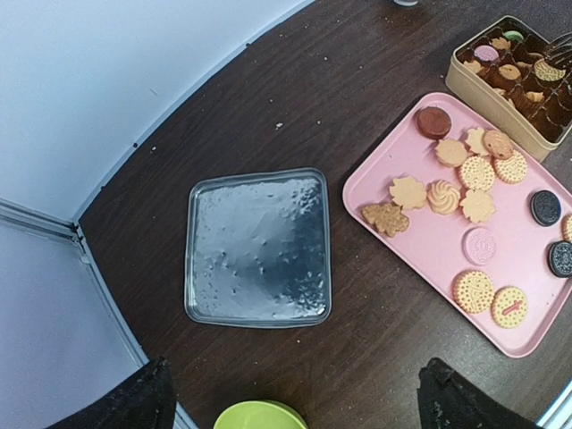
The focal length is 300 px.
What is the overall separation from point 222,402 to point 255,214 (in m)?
0.245

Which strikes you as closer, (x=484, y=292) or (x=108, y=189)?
(x=484, y=292)

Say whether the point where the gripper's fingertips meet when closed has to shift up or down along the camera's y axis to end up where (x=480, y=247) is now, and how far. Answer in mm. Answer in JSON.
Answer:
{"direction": "up", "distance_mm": 26}

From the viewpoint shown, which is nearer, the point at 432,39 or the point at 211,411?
the point at 211,411

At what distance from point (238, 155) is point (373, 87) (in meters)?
0.215

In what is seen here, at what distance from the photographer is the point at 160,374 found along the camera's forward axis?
8.4 cm

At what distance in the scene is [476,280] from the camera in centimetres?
28.8

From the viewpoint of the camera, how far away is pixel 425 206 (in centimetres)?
32.9

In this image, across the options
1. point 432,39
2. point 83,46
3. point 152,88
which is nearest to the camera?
point 83,46

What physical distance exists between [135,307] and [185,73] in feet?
1.272

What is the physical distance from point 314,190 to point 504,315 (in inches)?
10.77

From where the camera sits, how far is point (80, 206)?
472 mm

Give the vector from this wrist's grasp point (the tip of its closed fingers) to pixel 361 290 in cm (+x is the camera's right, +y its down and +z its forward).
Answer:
(7.5, 2.2, 23.4)

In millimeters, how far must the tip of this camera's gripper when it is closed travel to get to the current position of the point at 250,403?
230

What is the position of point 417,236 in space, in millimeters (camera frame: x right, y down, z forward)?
(141, 14, 323)

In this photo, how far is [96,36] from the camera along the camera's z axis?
0.299 meters

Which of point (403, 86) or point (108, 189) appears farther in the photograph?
point (108, 189)

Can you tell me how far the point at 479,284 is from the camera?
0.286 metres

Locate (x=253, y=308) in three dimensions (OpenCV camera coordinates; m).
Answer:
(-0.048, 0.100, 0.346)

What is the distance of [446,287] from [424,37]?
15.21 inches

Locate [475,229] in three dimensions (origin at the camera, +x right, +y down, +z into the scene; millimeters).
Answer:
(211, 6, 306)

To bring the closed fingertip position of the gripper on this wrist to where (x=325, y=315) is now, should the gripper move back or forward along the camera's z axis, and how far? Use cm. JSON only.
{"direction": "forward", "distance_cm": 23.3}

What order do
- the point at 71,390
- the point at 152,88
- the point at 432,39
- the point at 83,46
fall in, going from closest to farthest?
the point at 71,390, the point at 83,46, the point at 432,39, the point at 152,88

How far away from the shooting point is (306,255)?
348mm

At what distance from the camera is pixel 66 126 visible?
14.12 inches

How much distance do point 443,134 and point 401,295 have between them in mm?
203

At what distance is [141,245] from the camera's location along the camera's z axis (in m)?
0.409
